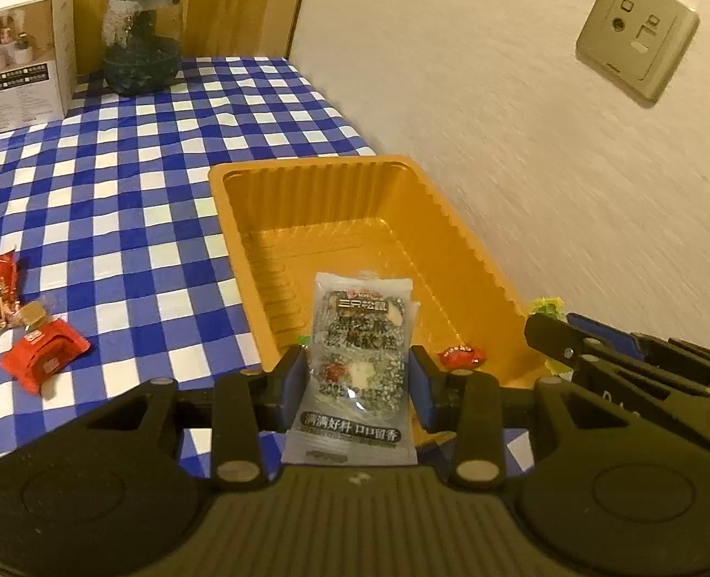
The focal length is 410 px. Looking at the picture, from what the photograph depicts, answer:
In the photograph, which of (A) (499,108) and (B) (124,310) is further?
(A) (499,108)

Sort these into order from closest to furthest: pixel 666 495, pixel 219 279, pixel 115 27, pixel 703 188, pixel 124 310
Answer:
pixel 666 495
pixel 703 188
pixel 124 310
pixel 219 279
pixel 115 27

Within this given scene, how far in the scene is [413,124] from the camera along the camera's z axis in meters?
0.461

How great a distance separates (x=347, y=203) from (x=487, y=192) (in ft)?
0.479

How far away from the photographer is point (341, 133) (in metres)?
0.538

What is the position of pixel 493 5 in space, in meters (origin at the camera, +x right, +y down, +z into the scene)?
(0.137, -0.275, 0.313)

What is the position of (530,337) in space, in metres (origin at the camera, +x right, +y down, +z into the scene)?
(0.092, 0.027, 0.200)

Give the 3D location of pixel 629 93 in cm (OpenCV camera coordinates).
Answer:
(21.5, -14.6, 23.8)

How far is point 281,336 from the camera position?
0.323 metres

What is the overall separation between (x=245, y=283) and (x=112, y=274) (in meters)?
0.148

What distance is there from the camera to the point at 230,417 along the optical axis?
79 millimetres

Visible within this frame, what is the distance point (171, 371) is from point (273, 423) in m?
0.218

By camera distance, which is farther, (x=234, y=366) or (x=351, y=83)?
(x=351, y=83)

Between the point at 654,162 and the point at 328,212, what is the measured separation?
309 mm

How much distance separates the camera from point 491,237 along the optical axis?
1.344 feet

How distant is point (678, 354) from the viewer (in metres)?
0.151

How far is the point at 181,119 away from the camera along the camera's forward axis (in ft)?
1.568

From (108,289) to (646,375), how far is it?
1.216 feet

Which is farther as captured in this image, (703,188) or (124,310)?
(124,310)

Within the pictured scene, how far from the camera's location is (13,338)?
247 mm

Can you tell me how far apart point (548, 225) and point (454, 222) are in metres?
0.090

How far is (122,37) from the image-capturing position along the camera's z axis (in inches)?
15.98

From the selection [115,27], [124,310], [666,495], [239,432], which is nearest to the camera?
[666,495]
